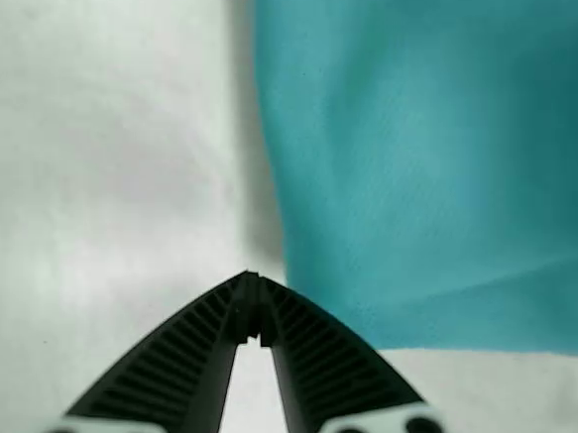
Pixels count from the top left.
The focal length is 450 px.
<question>Tell me the distance from the viewpoint to the spot at [1, 60].</question>
<answer>14.0 cm</answer>
<question>Work out how far the spot at [526, 273] is from the camera's viewpoint.</question>
<answer>16.1 cm</answer>
<question>How far off is the spot at [462, 289] from whoever took this picture?</question>
<answer>16.1 cm</answer>
<question>Is the camera more than 10 cm away from the spot at [175, 270]? Write 1 for yes and 0 for no.</question>
<answer>1</answer>
<question>What's the z-distance of the spot at [528, 144] from the camera?</question>
<answer>15.1 cm</answer>
<question>Looking at this photo, what's the depth of the spot at [279, 270]?</question>
<answer>16.0 cm</answer>
<question>What's the distance between the spot at [1, 60] and the spot at [462, 289]?</question>
<answer>17.1 cm</answer>
